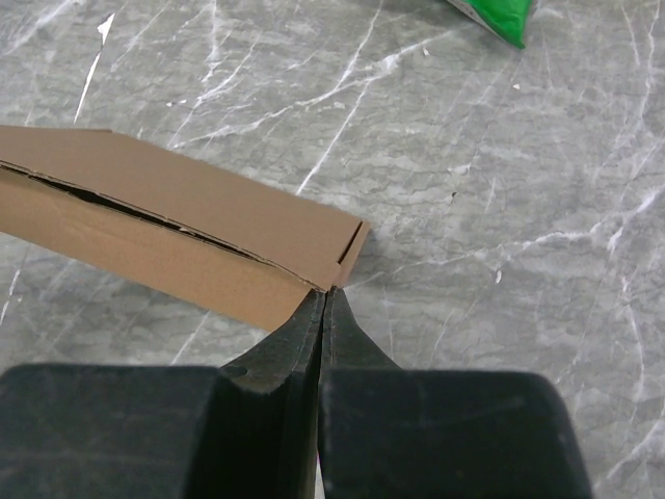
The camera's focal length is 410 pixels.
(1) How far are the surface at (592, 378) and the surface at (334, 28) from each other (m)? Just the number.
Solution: 0.326
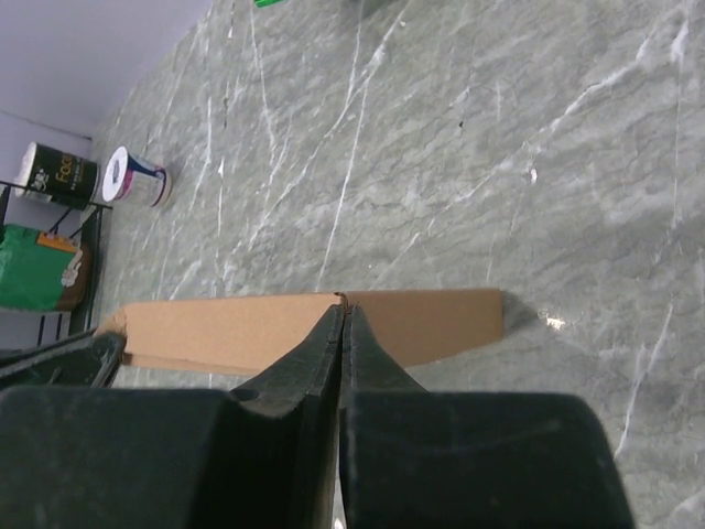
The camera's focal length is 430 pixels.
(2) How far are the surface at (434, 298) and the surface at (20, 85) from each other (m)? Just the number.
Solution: 0.930
